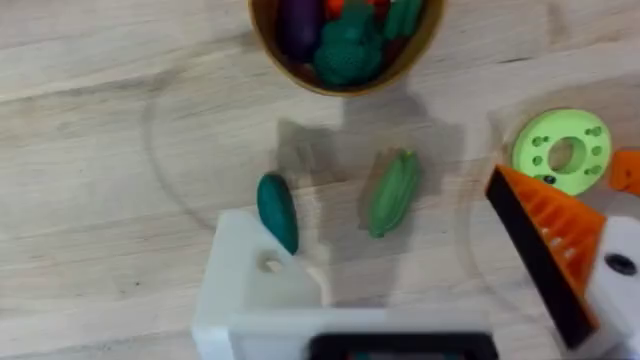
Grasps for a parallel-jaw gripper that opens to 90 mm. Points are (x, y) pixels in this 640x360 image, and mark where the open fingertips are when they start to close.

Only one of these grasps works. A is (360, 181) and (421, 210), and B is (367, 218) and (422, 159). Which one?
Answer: A

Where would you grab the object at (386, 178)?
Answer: [[370, 180], [413, 207]]

